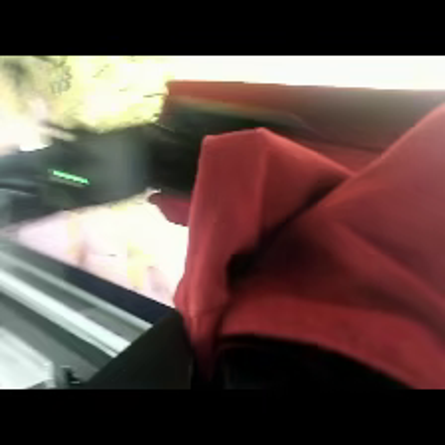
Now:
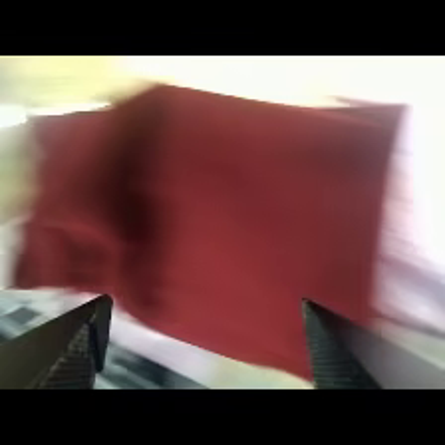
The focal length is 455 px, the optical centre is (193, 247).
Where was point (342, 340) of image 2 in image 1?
on the gripper
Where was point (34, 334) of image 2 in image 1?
on the gripper
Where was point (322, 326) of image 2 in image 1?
on the gripper
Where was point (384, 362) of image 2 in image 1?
on the gripper
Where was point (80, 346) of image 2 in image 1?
on the gripper
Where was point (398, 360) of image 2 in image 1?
on the gripper
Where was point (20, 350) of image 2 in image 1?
on the gripper
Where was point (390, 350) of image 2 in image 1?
on the gripper
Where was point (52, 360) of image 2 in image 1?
on the gripper
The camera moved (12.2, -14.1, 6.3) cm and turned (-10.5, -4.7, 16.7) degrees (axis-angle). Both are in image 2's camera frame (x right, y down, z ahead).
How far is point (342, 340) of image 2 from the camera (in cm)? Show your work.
Match in image 1: it moves with the camera, so can't triangulate
Depth ≈ 13.2 cm
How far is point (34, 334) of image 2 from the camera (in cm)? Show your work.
Match in image 1: it moves with the camera, so can't triangulate
Depth ≈ 12.4 cm
